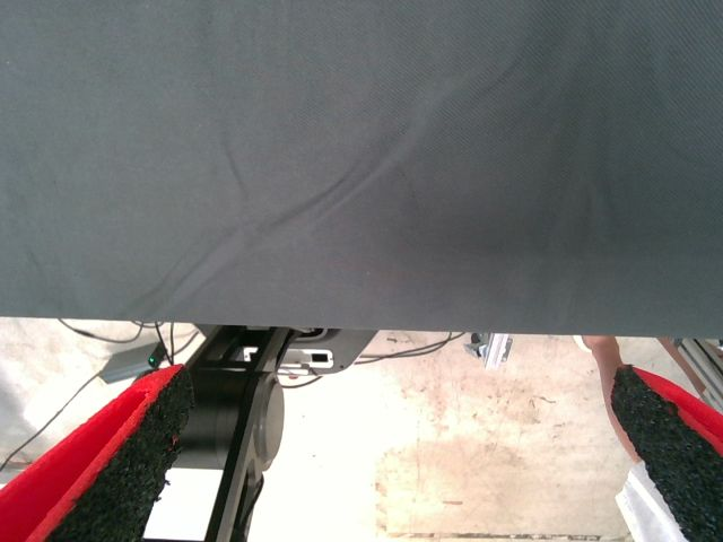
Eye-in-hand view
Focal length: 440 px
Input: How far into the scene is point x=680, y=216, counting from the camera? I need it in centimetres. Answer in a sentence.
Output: Point x=680, y=216 has a depth from the camera of 20 centimetres.
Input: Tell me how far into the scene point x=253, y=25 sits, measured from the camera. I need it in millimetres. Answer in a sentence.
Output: Along the camera's viewing axis, point x=253, y=25 is 162 millimetres out.
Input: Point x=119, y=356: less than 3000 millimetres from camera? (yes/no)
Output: yes
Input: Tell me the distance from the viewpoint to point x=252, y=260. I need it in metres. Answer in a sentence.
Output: Point x=252, y=260 has a depth from the camera of 0.22 metres.
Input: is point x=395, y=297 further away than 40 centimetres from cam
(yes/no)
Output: no
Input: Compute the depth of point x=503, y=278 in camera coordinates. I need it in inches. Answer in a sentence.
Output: Seen from the camera, point x=503, y=278 lies at a depth of 9 inches.
